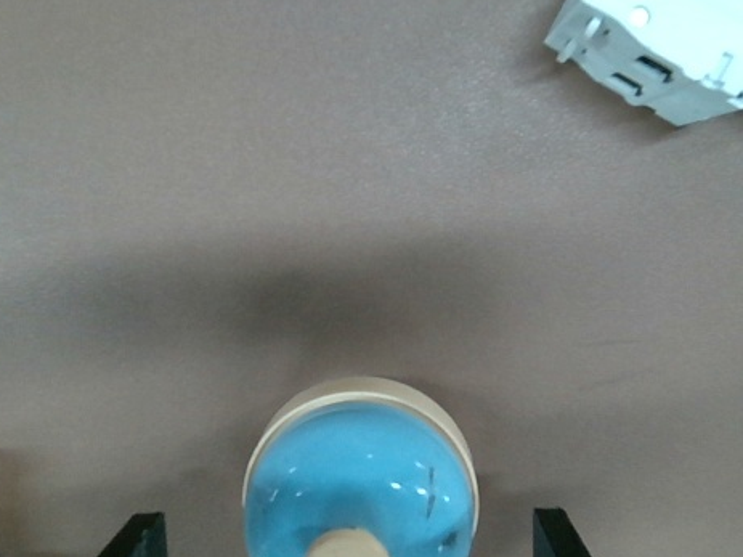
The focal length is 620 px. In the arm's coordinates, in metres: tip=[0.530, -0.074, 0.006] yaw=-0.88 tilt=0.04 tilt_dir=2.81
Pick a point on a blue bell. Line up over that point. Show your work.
Blue bell: pixel (363, 506)
Spot straight below the gripper: (349, 522)
Offset right in the picture ~ 0.006 m
Offset up in the picture ~ 0.015 m
Picture right, in the arm's axes = (cos(yaw), sin(yaw)) = (cos(-0.88), sin(-0.88)) = (0.637, -0.771)
Picture up, in the arm's axes = (-sin(yaw), cos(yaw)) = (0.771, 0.637)
Move = offset right * picture right + offset up * picture up = 0.006 * (0.637, -0.771) + 0.015 * (0.771, 0.637) = (0.015, 0.005) m
Goal = tip + move = (0.530, -0.074) + (0.015, 0.005) = (0.545, -0.069) m
Distance to move = sqrt(0.015**2 + 0.005**2) = 0.016 m
Lined up already (within 0.02 m)? 0.016 < 0.02, so yes
